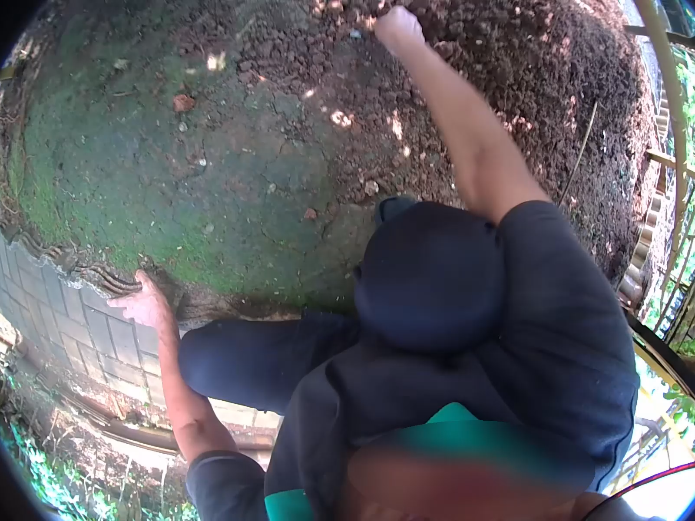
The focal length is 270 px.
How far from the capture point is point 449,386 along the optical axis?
0.150 m

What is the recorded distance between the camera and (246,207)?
426 mm

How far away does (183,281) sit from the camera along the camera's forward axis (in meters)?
0.473

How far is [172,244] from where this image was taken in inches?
17.00

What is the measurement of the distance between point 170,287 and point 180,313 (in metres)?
0.070

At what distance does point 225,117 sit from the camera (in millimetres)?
370

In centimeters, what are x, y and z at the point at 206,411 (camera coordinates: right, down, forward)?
(-20.4, 21.5, 29.7)

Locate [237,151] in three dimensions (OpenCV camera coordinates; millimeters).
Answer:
(-178, -173, 376)

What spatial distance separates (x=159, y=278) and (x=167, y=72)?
1.327 feet

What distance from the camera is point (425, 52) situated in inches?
9.77

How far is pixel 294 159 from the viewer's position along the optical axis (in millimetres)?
414

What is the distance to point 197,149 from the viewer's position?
0.363 m

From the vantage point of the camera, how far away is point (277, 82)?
37.5cm

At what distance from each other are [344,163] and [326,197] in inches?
2.80

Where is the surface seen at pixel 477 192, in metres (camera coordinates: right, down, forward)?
(0.119, -0.062, 0.219)

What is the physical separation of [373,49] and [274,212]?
0.350 m
